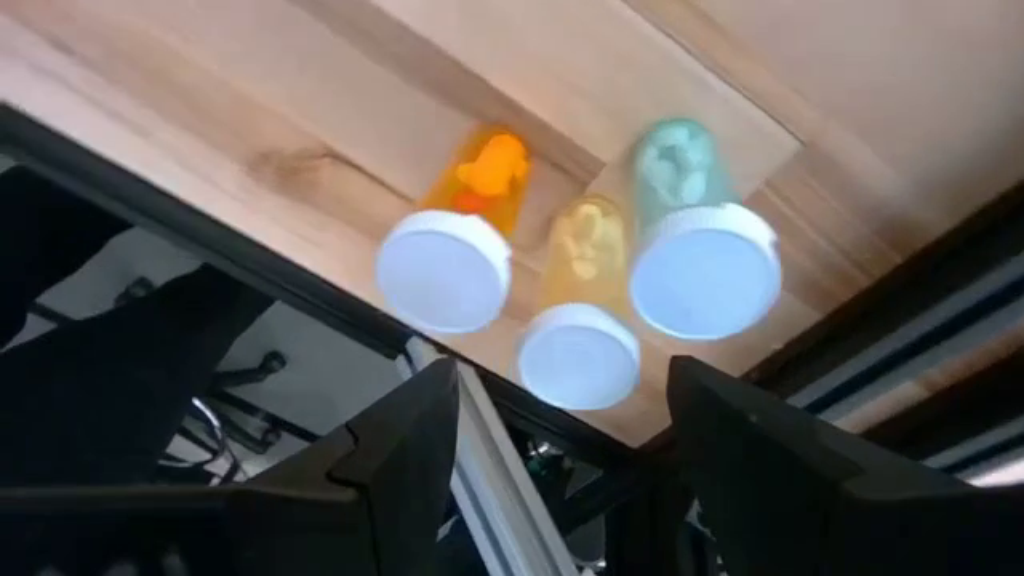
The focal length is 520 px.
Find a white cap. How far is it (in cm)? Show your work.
Position in the image: (442, 255)
Edges: (376, 271), (509, 271)
Size in pixels = 509 − 376 = 133 px
Real size ≈ 2.7 cm
Distance from the camera = focal length × real size ÷ size in pixels = 520 × 2.7 ÷ 133 = 10.6 cm
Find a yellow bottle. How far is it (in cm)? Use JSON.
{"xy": [581, 346], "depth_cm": 11.0}
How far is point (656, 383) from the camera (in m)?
0.201
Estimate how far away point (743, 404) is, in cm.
8.0
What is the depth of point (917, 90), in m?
0.128
